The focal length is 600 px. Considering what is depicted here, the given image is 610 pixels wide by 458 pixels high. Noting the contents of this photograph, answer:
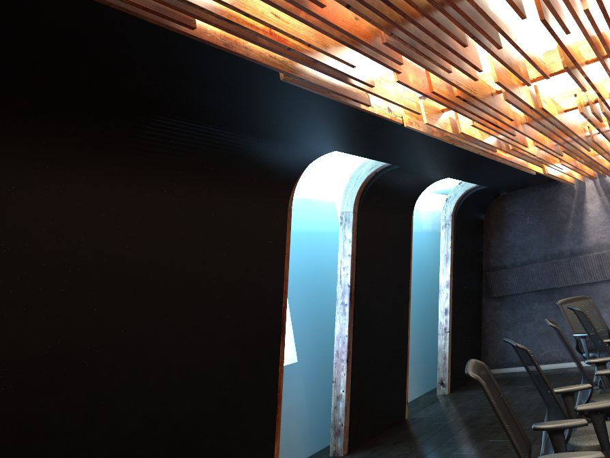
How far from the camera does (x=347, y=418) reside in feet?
23.5

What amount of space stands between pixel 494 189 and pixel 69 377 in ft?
25.8

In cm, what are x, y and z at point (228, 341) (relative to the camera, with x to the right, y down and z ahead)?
(-66, 95, 528)

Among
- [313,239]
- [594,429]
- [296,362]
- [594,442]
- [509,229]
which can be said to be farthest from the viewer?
[509,229]

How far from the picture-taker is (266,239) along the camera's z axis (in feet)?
18.5

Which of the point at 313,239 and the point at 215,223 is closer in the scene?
the point at 215,223

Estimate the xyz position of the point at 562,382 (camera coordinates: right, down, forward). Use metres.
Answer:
(3.78, 2.22, 9.19)

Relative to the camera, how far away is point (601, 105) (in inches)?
214

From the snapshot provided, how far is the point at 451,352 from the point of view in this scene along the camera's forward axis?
9.95 meters

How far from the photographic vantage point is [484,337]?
11.2 meters

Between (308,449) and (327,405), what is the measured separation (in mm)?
664

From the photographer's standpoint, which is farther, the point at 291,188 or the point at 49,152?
the point at 291,188

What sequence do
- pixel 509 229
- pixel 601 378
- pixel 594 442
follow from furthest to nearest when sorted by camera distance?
pixel 509 229 > pixel 601 378 > pixel 594 442

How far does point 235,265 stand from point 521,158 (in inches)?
146

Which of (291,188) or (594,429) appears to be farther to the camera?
(291,188)

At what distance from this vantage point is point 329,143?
210 inches

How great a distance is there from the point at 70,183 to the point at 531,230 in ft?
29.0

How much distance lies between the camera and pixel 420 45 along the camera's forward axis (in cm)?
326

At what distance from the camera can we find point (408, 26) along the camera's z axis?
2.94m

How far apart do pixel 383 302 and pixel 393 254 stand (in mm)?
644

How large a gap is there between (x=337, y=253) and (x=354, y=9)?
6472 mm

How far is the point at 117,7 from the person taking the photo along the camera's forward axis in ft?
7.39

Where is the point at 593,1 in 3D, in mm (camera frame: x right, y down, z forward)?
(2242, -1756, 4480)
